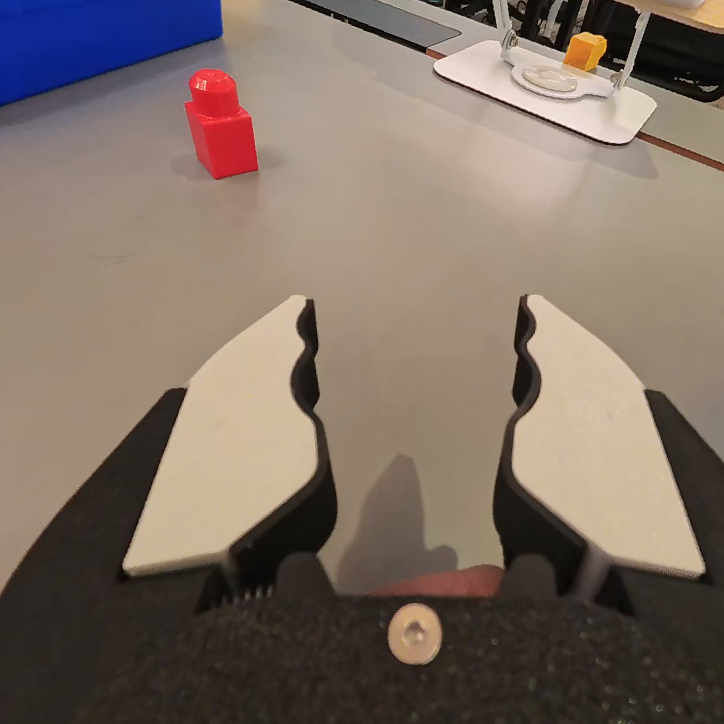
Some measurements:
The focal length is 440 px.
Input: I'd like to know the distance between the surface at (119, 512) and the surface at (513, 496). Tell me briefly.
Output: Straight line: 6.0 cm.
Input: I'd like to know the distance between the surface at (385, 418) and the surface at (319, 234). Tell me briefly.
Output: Straight line: 13.6 cm.
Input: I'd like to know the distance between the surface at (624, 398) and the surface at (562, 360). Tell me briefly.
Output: Straight line: 1.5 cm.
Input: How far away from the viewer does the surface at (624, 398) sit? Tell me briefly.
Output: Looks like 8.2 cm.
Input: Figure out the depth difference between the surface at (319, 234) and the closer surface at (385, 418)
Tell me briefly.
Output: Close to 7.5 cm.
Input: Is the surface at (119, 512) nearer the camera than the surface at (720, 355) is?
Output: Yes.
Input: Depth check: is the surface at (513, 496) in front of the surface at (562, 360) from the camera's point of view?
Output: Yes.
